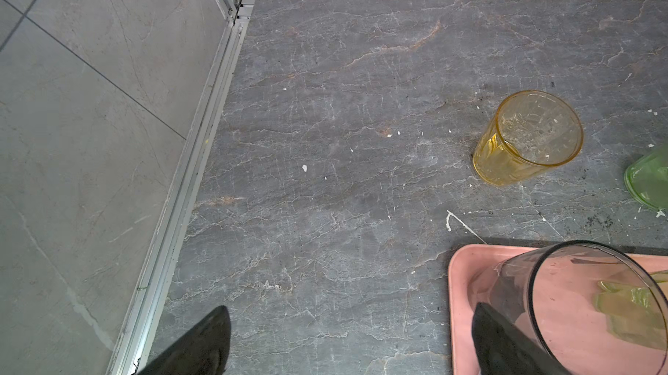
Is the salmon-pink tray @ (x=480, y=254) less than 50 centimeters from where the fingers end?

yes

